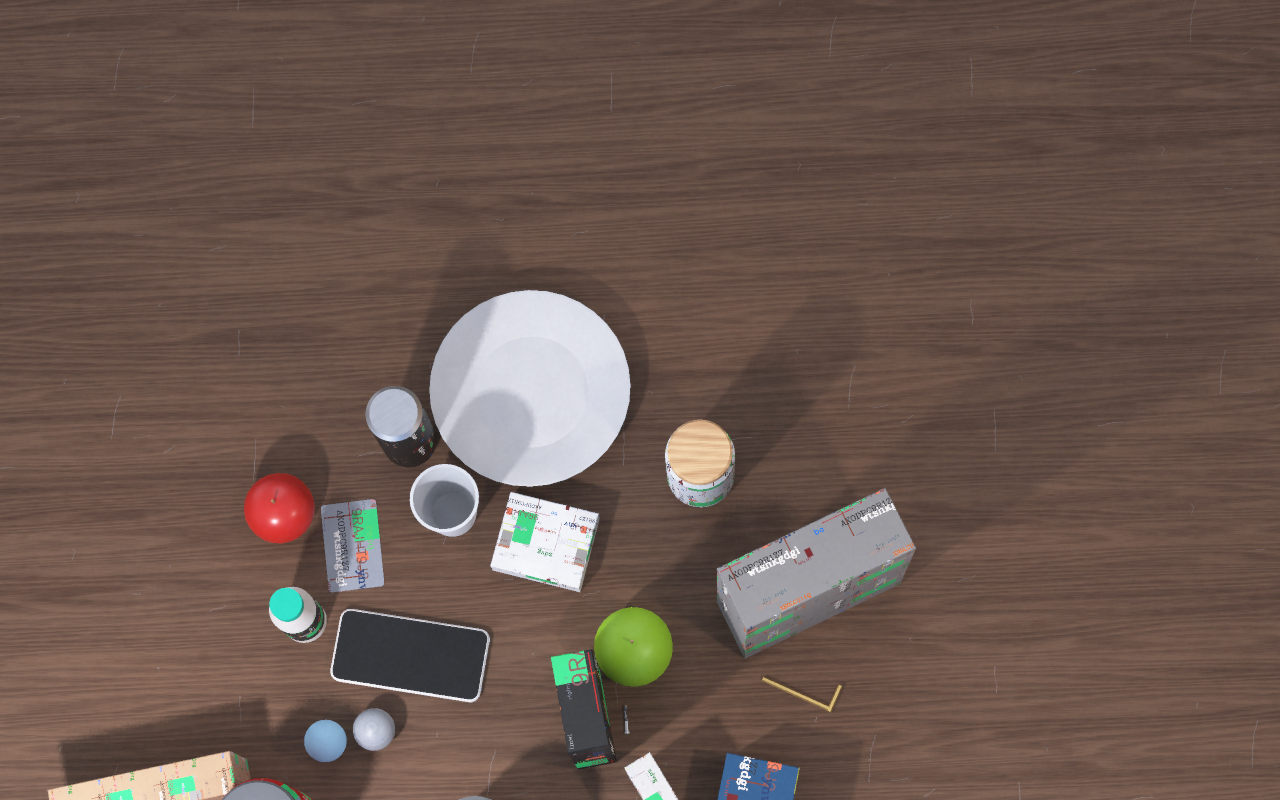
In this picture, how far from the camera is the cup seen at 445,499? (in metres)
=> 2.57 m
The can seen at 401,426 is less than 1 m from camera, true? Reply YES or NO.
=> NO
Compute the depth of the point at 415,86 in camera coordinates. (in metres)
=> 2.67 m
